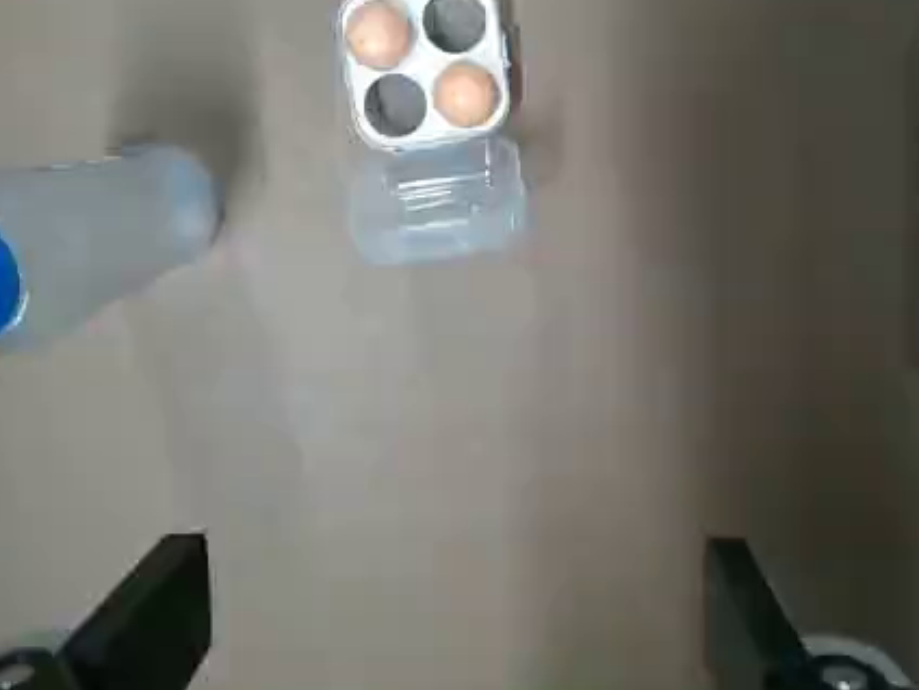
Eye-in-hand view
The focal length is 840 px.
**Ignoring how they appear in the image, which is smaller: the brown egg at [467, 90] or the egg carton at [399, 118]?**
the brown egg

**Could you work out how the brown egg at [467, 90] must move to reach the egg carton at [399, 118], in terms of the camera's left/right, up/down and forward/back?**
4.6 centimetres left, then 1.0 centimetres down, then 3.9 centimetres forward

